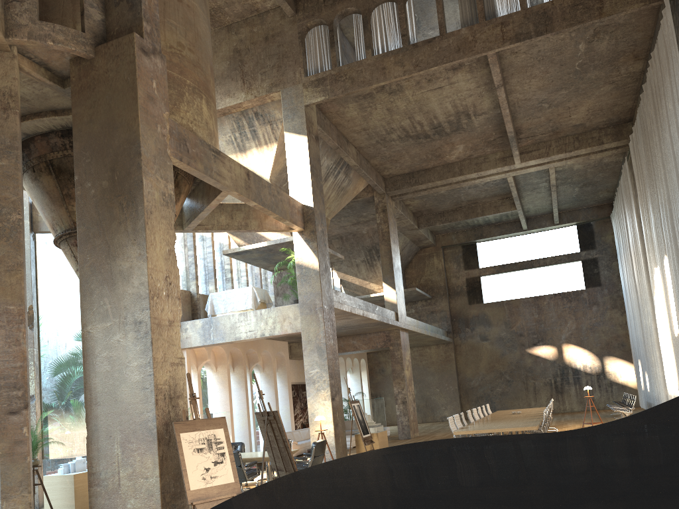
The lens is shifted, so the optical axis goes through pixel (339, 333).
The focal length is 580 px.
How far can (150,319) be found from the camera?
6993mm

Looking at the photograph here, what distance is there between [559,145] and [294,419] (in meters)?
12.9

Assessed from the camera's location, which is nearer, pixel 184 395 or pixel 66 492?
pixel 184 395

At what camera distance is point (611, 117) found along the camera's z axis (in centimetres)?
1780

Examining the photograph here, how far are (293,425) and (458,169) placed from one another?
10703mm

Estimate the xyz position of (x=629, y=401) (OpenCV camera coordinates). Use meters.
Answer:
(10.04, 2.35, 20.16)

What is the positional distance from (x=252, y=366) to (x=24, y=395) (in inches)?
489

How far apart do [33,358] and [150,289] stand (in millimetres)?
6252

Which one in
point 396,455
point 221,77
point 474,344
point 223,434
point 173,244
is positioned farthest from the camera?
point 474,344

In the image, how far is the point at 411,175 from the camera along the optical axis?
20746 mm

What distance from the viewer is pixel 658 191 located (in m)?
14.6

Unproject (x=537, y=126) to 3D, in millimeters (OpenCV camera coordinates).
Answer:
(6092, -6374, 17934)

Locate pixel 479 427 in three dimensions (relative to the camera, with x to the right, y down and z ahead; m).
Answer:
(2.88, 1.95, 12.03)

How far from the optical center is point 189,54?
10325 mm

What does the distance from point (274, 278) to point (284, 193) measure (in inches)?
354

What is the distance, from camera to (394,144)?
18.3m

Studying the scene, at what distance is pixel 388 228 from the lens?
68.6 feet

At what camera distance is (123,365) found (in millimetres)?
7093

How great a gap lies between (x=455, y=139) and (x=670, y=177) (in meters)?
7.05

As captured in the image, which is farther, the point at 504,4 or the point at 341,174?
the point at 341,174

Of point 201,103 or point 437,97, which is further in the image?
point 437,97

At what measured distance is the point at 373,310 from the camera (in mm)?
18205

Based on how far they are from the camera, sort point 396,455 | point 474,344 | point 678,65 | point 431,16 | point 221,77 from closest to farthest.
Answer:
point 396,455
point 678,65
point 221,77
point 431,16
point 474,344
